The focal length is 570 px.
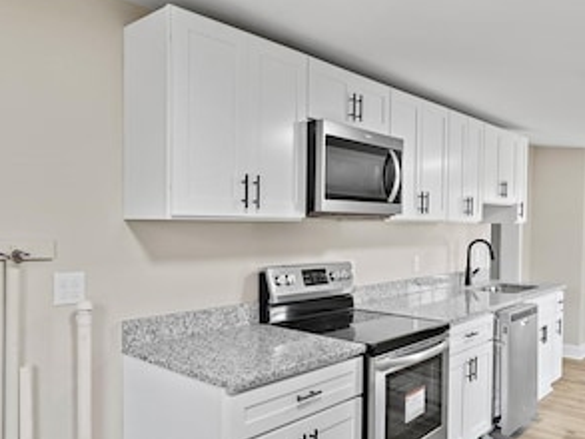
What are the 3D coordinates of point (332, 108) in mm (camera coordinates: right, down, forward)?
(182, -544, 2864)

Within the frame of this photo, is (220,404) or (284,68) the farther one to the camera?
(284,68)

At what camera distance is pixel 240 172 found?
7.73 feet

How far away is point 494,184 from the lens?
15.1 ft

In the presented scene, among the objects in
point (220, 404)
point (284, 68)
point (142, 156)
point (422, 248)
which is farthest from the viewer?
point (422, 248)

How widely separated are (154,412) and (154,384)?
4.2 inches

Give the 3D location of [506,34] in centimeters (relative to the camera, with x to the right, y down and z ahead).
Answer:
(90, -79, 257)

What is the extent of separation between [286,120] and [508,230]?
144 inches

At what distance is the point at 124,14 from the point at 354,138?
122 centimetres

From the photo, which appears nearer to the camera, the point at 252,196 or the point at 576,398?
the point at 252,196

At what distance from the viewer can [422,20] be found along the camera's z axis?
2441 mm

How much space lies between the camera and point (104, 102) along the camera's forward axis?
7.26 ft

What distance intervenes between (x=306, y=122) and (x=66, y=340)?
1.43m

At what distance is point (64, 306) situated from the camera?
6.77 ft

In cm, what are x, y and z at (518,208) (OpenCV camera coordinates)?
(190, -8, 509)

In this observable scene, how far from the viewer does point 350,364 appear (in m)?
2.32

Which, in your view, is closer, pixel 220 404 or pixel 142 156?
pixel 220 404

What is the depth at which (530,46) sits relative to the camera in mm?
2721

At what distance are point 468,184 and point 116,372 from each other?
2.92 m

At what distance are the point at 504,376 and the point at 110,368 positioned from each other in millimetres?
2620

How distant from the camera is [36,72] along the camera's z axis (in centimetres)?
200

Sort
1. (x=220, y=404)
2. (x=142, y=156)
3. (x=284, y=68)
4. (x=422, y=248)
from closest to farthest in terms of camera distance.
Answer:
(x=220, y=404), (x=142, y=156), (x=284, y=68), (x=422, y=248)

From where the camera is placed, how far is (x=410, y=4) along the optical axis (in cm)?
227
